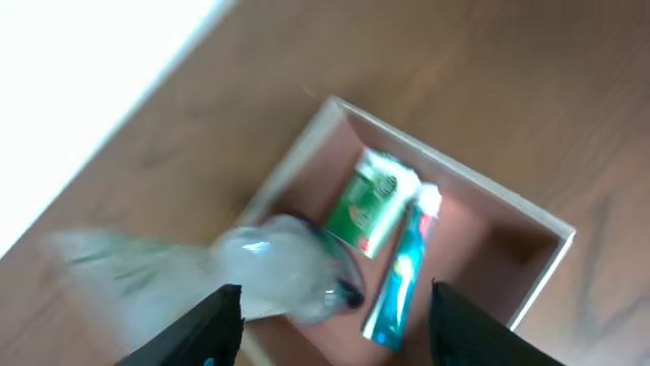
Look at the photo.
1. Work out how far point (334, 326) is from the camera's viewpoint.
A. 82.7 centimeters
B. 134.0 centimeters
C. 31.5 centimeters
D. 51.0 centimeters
C
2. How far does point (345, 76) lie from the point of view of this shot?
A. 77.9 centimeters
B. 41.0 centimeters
B
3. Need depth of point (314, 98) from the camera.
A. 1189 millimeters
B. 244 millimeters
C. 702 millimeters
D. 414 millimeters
D
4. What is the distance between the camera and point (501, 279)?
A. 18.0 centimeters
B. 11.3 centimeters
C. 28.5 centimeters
C
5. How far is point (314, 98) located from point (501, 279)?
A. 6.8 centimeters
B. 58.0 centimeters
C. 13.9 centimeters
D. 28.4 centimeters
D
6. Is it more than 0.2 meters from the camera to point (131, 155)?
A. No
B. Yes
B
